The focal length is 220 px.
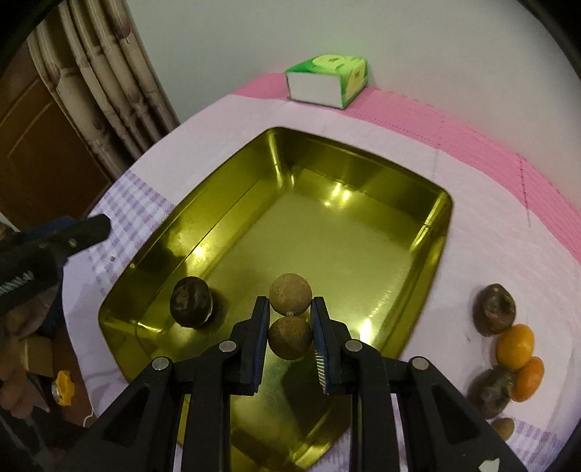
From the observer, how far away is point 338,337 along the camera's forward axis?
8.5 cm

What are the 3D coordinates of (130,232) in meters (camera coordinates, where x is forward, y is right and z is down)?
(0.218, -0.188, -0.017)

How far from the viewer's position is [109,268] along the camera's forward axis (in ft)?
0.651

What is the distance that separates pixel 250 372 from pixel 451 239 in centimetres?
18.9

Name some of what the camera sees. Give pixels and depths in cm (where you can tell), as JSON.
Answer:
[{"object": "dark wrinkled fruit", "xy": [191, 302], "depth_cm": 14.2}, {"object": "small brown fruit", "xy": [503, 428]}, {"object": "gold tray", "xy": [363, 232], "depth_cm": 17.5}]

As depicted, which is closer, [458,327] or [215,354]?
[215,354]

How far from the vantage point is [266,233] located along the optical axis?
0.617 feet

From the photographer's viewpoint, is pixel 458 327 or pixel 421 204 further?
pixel 421 204

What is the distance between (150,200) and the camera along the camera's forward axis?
9.35 inches

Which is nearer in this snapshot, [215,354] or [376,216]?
[215,354]

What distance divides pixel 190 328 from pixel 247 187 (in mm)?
138

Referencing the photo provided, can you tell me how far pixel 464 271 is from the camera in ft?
0.474

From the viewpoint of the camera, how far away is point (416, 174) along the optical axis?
14.0cm

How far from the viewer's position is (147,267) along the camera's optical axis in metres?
0.151

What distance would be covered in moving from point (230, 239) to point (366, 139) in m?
0.198

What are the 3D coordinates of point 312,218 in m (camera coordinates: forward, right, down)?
(0.189, 0.020, -0.024)

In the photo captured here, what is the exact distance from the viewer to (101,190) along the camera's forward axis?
816 millimetres

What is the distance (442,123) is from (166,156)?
42.8cm
